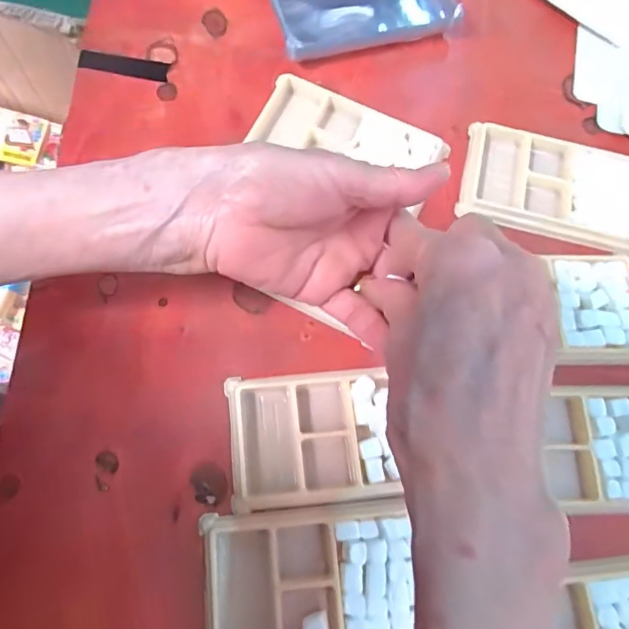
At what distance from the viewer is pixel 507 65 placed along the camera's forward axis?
42.9 centimetres

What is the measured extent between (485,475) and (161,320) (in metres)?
0.233

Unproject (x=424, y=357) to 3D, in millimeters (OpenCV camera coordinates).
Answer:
(37, 15, 174)

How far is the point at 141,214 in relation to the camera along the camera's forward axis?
0.216 m

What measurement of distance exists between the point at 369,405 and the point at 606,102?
0.314m

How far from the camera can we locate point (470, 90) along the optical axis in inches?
16.76

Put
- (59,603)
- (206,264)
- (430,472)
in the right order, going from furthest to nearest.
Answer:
1. (59,603)
2. (206,264)
3. (430,472)

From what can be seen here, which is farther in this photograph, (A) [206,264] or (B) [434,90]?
(B) [434,90]

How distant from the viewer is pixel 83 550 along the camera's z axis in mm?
274

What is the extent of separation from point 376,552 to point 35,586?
0.187 metres

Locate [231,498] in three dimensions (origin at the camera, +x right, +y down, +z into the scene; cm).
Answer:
(-5.0, 11.0, 29.9)

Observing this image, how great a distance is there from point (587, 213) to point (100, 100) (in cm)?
36.8

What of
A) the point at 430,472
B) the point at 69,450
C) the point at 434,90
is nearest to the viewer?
the point at 430,472

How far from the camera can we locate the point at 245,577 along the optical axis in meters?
0.277

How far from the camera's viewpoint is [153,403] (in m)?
0.311

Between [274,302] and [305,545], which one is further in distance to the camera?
[274,302]

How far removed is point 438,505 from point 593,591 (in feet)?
0.674

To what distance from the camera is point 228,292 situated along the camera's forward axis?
0.337 metres

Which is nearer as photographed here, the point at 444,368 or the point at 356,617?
the point at 444,368

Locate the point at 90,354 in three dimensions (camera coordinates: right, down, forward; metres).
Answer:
(-0.143, 0.026, 0.318)

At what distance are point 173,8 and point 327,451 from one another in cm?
36.1

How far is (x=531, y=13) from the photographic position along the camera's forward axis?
1.463ft

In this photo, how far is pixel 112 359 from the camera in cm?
31.8
